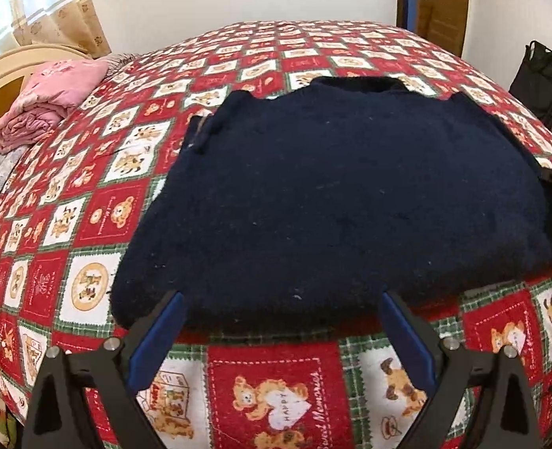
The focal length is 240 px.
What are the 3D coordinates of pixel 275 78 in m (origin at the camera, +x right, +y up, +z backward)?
(-0.003, 0.262, -0.376)

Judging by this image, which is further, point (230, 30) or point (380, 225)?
point (230, 30)

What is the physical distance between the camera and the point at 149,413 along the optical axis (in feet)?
0.380

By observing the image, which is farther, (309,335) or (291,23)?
(291,23)

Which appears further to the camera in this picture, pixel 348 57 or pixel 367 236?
pixel 348 57

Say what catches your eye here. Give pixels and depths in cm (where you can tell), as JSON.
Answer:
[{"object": "dark navy knitted sweater", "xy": [346, 200], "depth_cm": 16.4}, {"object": "black fabric bag", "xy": [544, 81]}]

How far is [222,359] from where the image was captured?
138mm

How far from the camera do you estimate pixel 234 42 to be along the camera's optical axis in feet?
2.194

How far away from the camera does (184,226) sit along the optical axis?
0.538 ft

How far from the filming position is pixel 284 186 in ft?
0.597

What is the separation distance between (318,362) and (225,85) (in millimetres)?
468

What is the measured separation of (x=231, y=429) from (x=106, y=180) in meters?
0.324

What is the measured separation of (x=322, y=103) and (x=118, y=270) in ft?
0.860

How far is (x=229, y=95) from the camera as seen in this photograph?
0.273 meters

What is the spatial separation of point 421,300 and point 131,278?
0.606 ft

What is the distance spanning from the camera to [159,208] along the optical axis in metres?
0.169

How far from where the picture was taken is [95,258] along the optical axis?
7.77 inches

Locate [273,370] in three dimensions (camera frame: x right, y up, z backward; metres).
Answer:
(-0.002, -0.091, -0.131)
